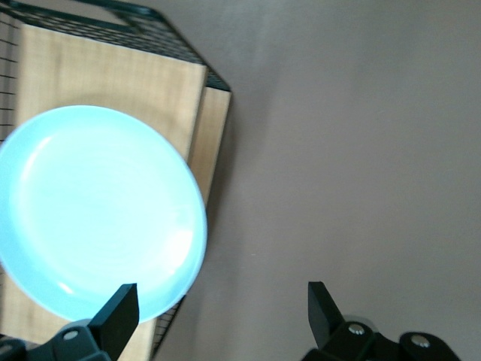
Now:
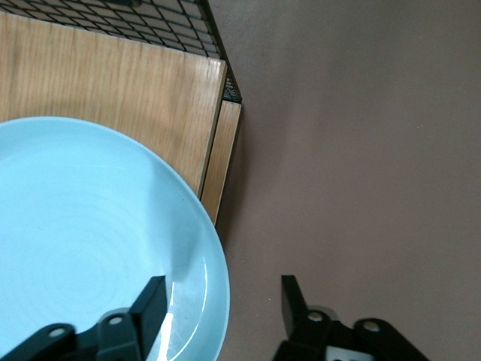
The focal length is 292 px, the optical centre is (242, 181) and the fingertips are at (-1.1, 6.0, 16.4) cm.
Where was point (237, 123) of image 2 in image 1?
[227, 108]
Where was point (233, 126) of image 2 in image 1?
[223, 111]
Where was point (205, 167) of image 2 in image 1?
[191, 141]
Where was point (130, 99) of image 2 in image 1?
[138, 92]
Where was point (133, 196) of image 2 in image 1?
[141, 161]
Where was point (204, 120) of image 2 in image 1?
[190, 108]
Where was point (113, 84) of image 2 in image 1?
[126, 82]
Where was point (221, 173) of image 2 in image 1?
[214, 149]
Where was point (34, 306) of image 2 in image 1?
[74, 237]
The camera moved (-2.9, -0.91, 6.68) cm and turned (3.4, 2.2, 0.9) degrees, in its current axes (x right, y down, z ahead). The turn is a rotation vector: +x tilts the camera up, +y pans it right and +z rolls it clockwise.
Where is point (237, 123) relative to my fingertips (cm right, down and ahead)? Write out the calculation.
In image 1: (227, 108)
Lens distortion: small
With the camera's turn undone = (227, 108) rotated by (-3.4, -2.2, -0.9) degrees = (215, 126)
Shift in x = 215 - 237 = -22 px
Pixels from centre = 215 - 242 = -27 px
Depth = (focal length * move right - pixels from centre * move ahead) / shift = (292 * (-2.9) - (-27) * 6.68) / (-22) = (-846.8 - (-180.36)) / (-22) = -666.44 / (-22) = 30.3 cm
Right of the camera = (x - centre x) * depth / focal length = (237 - 242) * 30.3 / 292 = -0.5 cm
Down from the camera = (y - centre y) * depth / focal length = (123 - 181) * 30.3 / 292 = -6.0 cm
From the fingertips = (right, down, depth) - fingertips = (-0.5, -6.0, 30.3) - (-1.1, 6.0, 16.4) = (0.6, -12.0, 13.9) cm
Between the fingers? no
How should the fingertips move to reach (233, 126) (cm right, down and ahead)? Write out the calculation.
In image 1: (223, 111)
Lens distortion: small
With the camera's turn undone = (223, 111) rotated by (-3.4, -2.2, -0.9) degrees = (211, 129)
Shift in x = 211 - 233 = -22 px
Pixels from centre = 211 - 242 = -31 px
Depth = (focal length * move right - pixels from centre * move ahead) / shift = (292 * (-2.9) - (-31) * 6.68) / (-22) = (-846.8 - (-207.08)) / (-22) = -639.72 / (-22) = 29.1 cm
Right of the camera = (x - centre x) * depth / focal length = (233 - 242) * 29.1 / 292 = -0.9 cm
Down from the camera = (y - centre y) * depth / focal length = (126 - 181) * 29.1 / 292 = -5.5 cm
From the fingertips = (right, down, depth) - fingertips = (-0.9, -5.5, 29.1) - (-1.1, 6.0, 16.4) = (0.2, -11.5, 12.7) cm
Between the fingers? no
